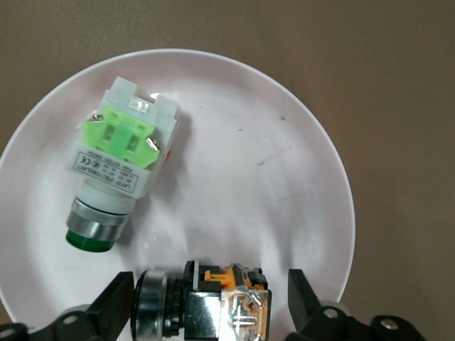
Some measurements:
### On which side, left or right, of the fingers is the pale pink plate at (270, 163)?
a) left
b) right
b

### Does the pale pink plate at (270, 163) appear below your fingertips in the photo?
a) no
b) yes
a

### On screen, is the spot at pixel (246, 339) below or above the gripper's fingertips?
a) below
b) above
a

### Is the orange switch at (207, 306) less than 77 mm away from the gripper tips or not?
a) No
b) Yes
b

